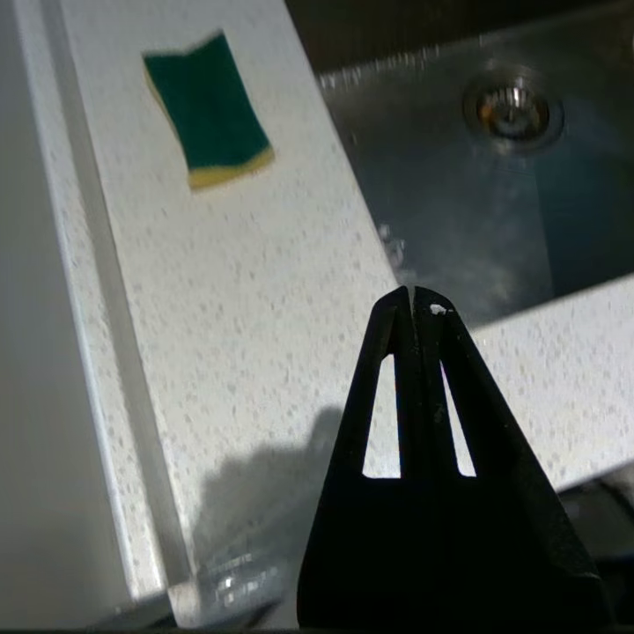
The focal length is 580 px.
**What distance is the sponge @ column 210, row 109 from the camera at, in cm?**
The sponge @ column 210, row 109 sits 35.9 cm from the camera.

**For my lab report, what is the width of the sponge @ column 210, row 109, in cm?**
The real-world width of the sponge @ column 210, row 109 is close to 5.1 cm.

